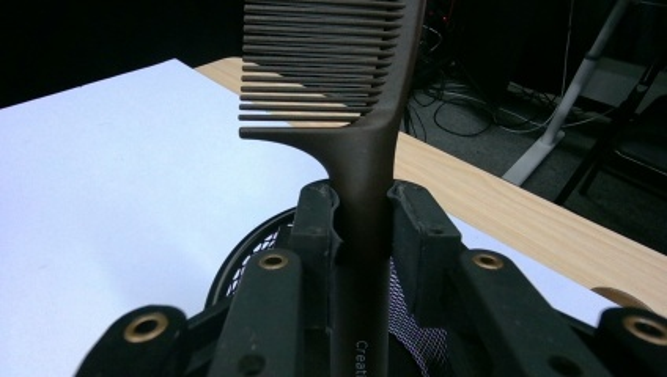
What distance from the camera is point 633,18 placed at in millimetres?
1050

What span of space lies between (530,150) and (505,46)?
42.6 cm

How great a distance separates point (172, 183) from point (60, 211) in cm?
8.2

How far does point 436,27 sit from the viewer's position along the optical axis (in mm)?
1746

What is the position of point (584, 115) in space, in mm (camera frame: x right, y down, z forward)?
(1085, -313, 1464)

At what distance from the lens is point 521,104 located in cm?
167.9

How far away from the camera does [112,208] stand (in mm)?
263

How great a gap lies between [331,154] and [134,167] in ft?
0.907

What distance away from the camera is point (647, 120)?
2.616 ft

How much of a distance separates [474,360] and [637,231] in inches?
54.69

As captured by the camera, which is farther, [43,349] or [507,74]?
[507,74]

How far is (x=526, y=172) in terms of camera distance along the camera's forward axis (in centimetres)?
126.7

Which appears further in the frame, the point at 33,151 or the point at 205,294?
the point at 33,151

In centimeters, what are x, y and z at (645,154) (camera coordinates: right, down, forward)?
(65.3, -6.9, 70.9)

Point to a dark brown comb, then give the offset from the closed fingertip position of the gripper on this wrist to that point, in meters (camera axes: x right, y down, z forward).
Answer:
(346,102), offset (-0.005, -0.028, -0.028)

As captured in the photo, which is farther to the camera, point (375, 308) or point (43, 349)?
point (43, 349)

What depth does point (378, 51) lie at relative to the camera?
8.3 cm

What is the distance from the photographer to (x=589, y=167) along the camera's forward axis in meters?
0.838
